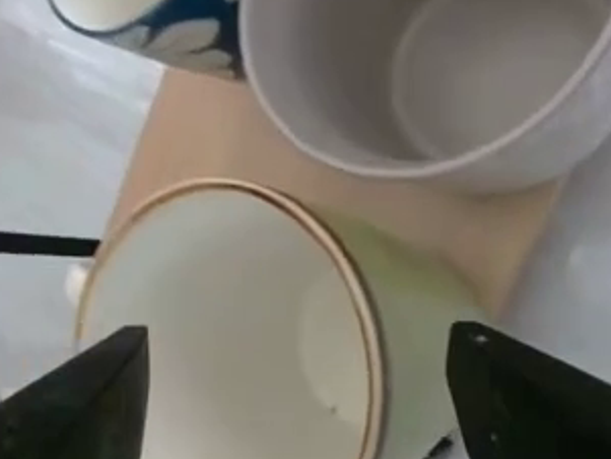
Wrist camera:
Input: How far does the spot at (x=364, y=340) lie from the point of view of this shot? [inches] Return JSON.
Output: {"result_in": 5.6}
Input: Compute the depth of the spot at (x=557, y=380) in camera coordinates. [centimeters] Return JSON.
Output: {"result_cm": 8.5}
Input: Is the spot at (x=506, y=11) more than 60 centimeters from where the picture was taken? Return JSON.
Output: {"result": false}
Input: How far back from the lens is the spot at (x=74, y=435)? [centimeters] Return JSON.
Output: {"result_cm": 6.8}
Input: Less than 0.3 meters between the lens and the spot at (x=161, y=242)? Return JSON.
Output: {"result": true}
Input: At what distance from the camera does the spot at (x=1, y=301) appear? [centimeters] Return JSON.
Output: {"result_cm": 45.8}
